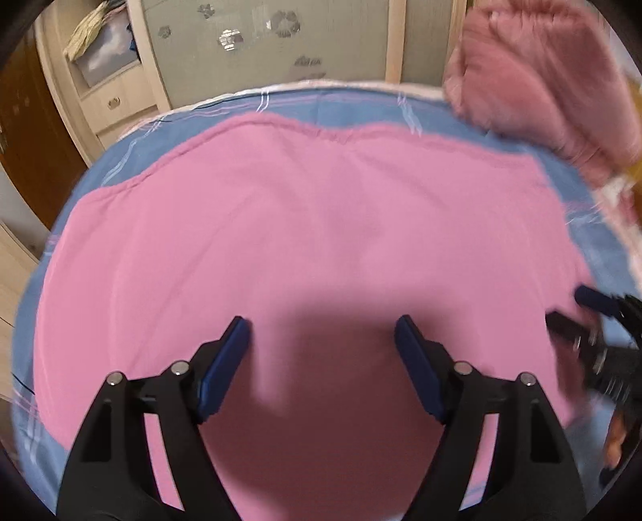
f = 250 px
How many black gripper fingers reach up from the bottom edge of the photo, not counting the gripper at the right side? Two
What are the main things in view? Pink cloth, blue bedding, black grippers, a bundled pink fabric, cabinets
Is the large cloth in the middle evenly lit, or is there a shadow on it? There is a shadow on it
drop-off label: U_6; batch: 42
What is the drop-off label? U_6
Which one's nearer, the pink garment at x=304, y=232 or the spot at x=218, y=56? the pink garment at x=304, y=232
